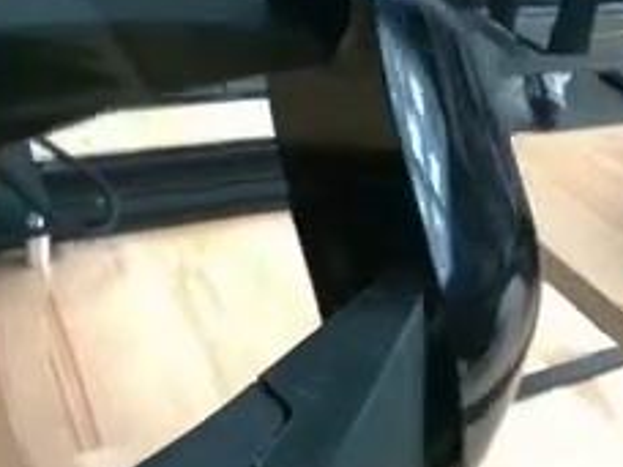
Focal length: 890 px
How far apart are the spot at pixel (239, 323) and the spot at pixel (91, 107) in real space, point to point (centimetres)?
31.2
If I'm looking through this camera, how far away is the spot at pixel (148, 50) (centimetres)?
15.3
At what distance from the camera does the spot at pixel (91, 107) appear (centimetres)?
16.8
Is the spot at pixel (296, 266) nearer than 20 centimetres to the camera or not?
no
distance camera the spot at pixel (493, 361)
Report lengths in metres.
0.108
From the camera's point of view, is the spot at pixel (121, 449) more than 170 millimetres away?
yes
